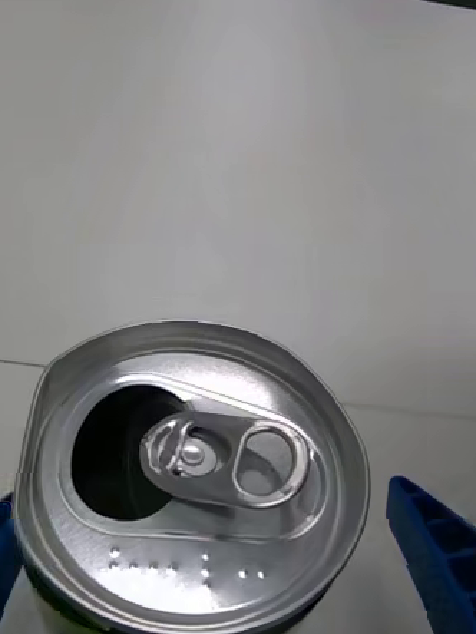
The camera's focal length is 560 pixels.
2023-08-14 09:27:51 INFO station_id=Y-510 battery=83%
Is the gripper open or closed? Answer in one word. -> Open
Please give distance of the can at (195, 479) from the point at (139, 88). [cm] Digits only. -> 38.5
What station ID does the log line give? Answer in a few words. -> Y-510
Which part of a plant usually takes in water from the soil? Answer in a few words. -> The roots
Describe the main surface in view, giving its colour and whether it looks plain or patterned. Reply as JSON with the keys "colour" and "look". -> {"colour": "light gray", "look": "plain"}
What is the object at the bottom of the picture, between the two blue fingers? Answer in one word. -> Can
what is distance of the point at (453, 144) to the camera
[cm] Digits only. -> 41.7
